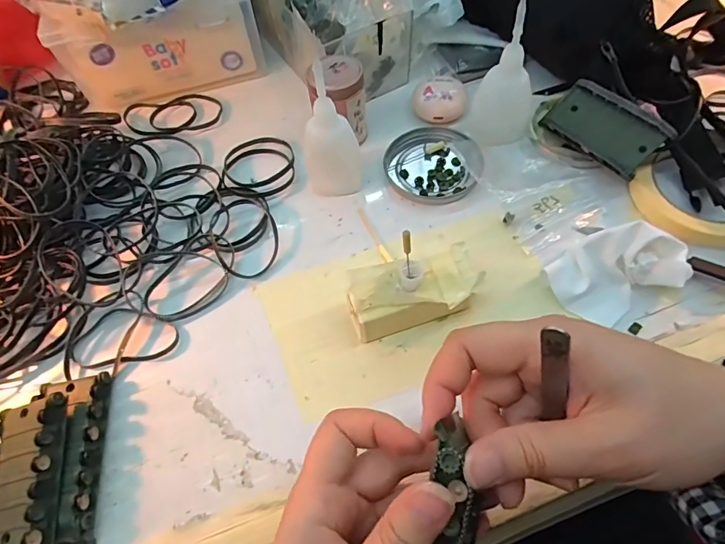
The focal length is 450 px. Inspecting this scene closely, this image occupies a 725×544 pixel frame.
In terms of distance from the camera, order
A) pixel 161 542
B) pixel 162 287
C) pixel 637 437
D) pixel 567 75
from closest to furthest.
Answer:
pixel 637 437 → pixel 161 542 → pixel 162 287 → pixel 567 75

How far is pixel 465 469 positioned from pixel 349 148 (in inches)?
9.52

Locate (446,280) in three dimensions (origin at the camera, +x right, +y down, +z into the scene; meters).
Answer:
(0.053, 0.005, 0.286)

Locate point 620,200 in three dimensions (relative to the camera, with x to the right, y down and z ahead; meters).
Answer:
(0.198, -0.055, 0.349)

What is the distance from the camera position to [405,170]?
0.379 m

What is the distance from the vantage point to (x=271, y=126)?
0.418 m

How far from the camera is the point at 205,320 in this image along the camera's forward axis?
1.057ft

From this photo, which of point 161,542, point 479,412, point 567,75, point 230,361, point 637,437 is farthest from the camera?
point 567,75

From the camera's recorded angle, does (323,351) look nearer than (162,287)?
Yes

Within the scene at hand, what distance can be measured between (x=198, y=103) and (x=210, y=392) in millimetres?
293

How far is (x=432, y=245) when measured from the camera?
30.0 centimetres

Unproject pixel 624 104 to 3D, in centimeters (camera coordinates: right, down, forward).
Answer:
(19.7, -12.6, 34.2)

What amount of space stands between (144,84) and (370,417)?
1.299 ft

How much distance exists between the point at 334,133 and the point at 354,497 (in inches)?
9.29

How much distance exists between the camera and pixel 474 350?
0.191 meters

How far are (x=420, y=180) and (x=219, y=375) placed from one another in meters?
0.213

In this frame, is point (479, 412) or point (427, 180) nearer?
point (479, 412)

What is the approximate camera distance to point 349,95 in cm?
35.5

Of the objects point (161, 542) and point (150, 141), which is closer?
point (161, 542)

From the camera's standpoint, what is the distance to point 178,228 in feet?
1.207

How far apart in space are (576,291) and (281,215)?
0.226m

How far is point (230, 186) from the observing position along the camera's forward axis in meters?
0.378

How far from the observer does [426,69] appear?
0.443 m
